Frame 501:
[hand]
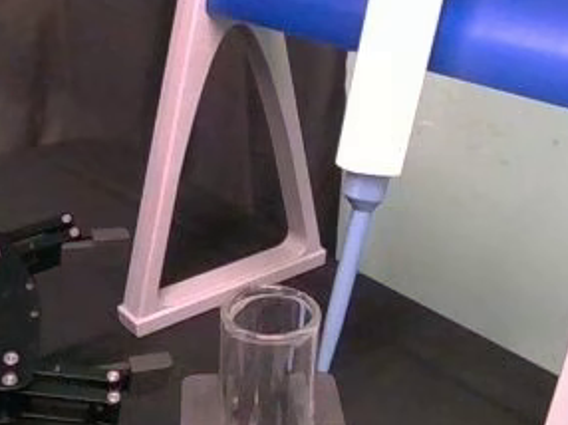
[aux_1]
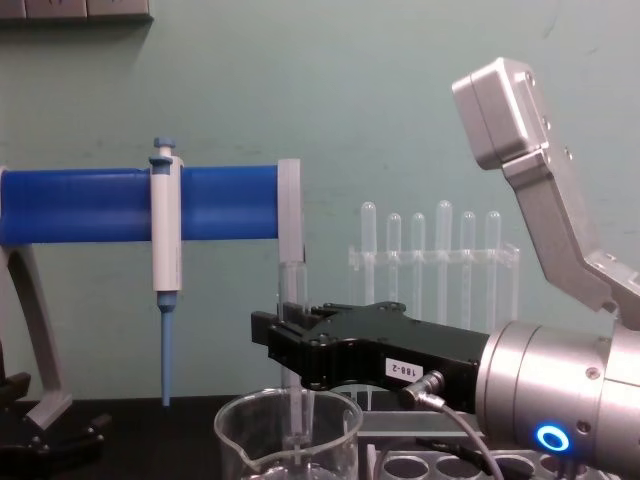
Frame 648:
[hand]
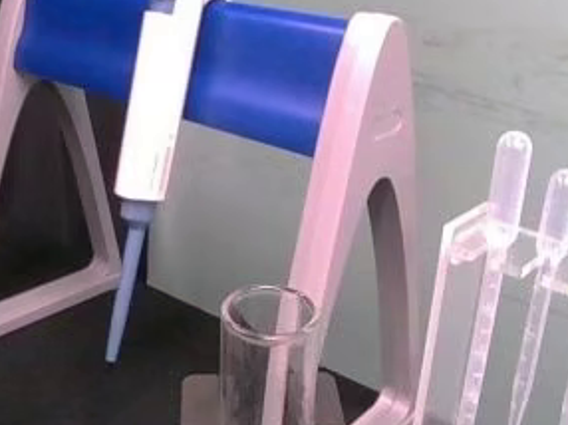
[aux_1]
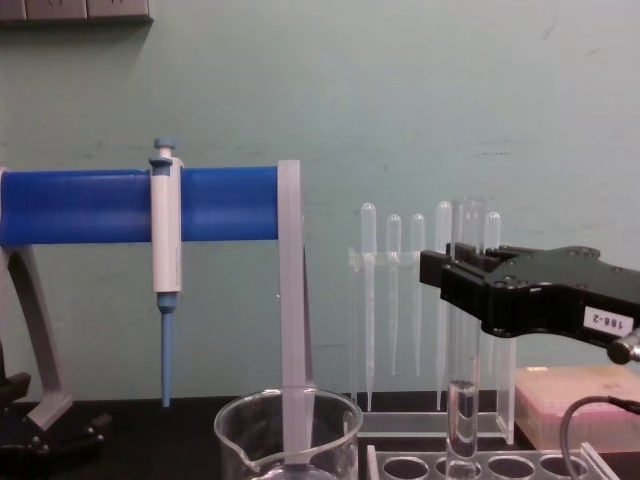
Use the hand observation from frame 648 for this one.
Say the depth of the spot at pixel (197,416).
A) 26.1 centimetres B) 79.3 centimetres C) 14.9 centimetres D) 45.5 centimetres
C)
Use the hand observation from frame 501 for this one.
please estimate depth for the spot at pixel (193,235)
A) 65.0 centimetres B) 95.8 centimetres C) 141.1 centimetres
A)
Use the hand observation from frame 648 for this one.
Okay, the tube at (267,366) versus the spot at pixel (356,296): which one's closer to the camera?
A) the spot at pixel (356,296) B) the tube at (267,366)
B)
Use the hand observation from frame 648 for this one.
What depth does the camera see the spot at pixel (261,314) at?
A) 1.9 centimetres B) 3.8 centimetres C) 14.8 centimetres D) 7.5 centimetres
C)
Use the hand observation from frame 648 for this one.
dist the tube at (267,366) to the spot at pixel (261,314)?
1.1 centimetres.
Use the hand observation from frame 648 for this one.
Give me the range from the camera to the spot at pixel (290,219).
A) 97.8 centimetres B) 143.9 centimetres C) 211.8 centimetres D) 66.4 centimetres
A)
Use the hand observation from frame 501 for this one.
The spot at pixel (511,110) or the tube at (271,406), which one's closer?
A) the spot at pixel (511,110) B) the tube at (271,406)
B)
